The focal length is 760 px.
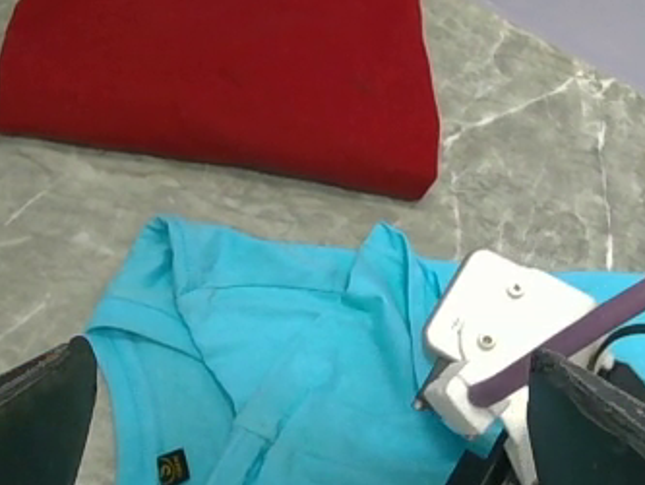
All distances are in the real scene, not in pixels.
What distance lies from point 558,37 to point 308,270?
0.340m

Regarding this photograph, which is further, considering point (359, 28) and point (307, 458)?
point (359, 28)

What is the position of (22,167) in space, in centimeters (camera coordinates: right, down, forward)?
(-17.0, -4.2, 43.4)

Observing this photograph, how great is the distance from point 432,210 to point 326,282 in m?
0.107

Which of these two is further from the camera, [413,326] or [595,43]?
[595,43]

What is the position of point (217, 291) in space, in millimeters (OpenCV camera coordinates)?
(-59, 28, 428)

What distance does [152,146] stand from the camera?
454 millimetres

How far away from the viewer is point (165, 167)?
465mm

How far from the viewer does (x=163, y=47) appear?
464 mm

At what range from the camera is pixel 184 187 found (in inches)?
18.21

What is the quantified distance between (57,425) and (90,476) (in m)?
0.261

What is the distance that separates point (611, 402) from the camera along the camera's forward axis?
110 mm

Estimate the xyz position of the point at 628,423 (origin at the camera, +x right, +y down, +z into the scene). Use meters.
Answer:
(0.042, 0.025, 0.101)

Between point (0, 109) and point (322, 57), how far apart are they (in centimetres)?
20.0

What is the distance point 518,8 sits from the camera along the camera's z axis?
0.634m

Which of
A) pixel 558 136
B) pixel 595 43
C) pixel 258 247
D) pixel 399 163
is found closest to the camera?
pixel 258 247

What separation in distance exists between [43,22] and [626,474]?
0.437 metres

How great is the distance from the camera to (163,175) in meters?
0.462

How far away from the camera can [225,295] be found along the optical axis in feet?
1.408

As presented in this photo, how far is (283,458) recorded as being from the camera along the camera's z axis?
39.0cm

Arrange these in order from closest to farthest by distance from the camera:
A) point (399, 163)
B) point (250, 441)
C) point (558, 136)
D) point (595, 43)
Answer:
point (250, 441)
point (399, 163)
point (558, 136)
point (595, 43)

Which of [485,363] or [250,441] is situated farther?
[250,441]

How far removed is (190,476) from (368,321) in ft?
0.453
